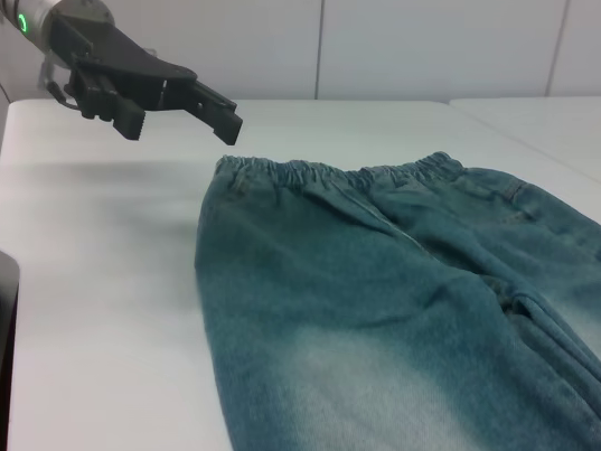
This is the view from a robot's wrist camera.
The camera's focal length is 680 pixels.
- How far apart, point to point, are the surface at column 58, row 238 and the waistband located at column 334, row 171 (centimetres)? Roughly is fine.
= 24
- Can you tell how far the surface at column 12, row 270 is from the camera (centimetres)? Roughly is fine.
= 47
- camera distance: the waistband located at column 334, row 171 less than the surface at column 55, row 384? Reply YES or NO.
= NO
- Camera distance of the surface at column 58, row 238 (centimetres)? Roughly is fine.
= 52
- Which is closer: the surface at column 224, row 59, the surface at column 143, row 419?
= surface at column 143, row 419
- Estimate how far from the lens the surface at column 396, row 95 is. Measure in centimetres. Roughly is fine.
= 102
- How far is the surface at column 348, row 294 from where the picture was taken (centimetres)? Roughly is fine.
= 46
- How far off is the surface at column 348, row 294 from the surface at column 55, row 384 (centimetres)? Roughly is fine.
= 19
